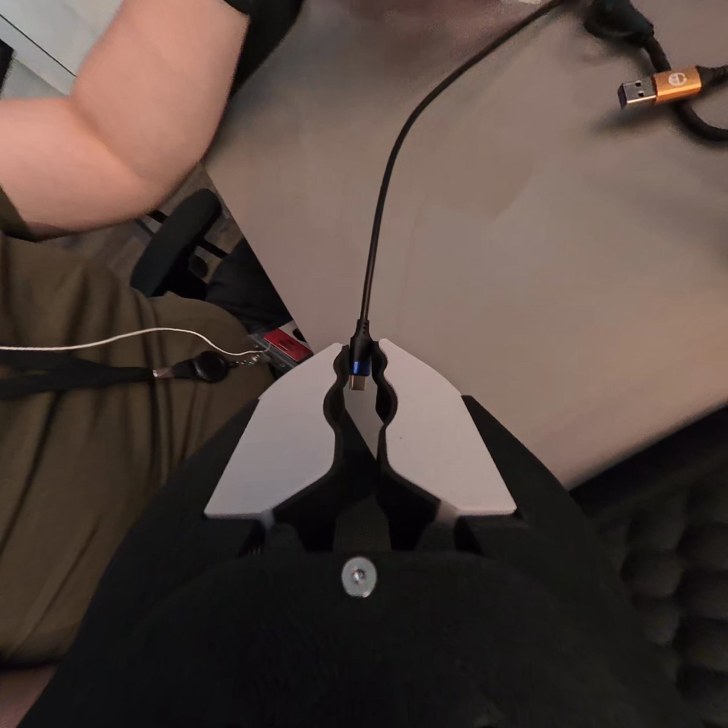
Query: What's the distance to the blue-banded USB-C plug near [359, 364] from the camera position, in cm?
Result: about 14.2 centimetres
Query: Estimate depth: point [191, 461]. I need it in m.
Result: about 0.076 metres
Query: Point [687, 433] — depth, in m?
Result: about 0.124 metres
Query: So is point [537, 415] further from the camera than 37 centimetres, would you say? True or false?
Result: false
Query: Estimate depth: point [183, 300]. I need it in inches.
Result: about 13.9 inches
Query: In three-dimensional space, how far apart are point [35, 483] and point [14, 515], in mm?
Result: about 17 millimetres
